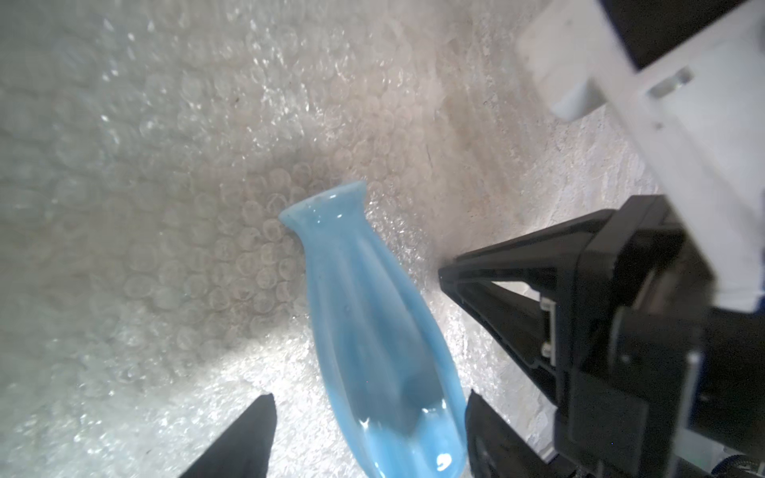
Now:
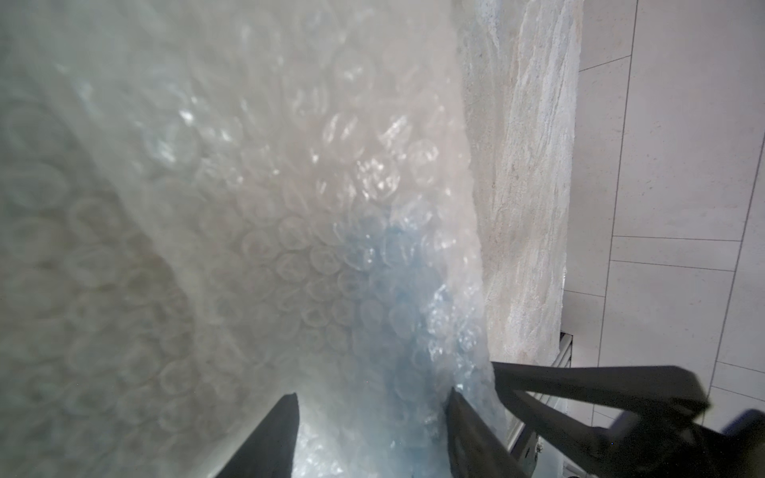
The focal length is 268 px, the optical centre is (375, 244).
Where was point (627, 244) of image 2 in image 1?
out of view
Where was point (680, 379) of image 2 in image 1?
moved
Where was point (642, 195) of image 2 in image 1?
out of view
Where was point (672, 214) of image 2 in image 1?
out of view
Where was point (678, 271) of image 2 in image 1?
out of view
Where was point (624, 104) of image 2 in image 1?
out of view
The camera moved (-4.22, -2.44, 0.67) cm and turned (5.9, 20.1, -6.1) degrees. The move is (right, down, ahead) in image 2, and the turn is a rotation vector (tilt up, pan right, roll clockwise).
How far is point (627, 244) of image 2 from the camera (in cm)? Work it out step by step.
Same point in image 1: out of view, so can't triangulate
Depth: about 40.0 cm
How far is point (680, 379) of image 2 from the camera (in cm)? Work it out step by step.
Same point in image 1: it moved, so can't triangulate
Depth: about 12.4 cm
